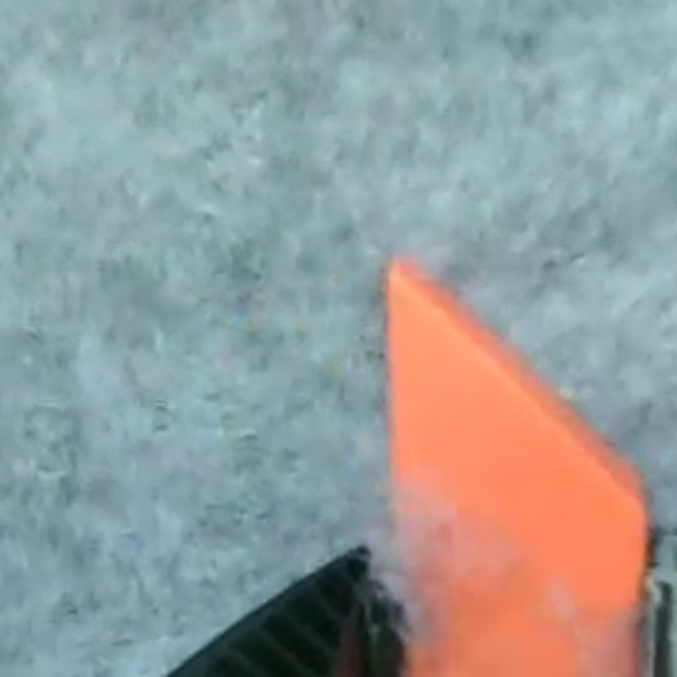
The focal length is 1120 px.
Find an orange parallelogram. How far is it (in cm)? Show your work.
Location: (518, 516)
Opposite edges: (405, 587), (644, 578)
Size in pixels = √((644 - 405)² + (587 - 578)²) = 239 px
Actual size ≈ 2.5 cm
Depth = focal length · actual size / size in pixels = 1120 · 2.5 / 239 = 11.7 cm
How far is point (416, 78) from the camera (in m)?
0.108
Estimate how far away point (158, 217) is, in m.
0.114
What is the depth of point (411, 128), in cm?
11.0
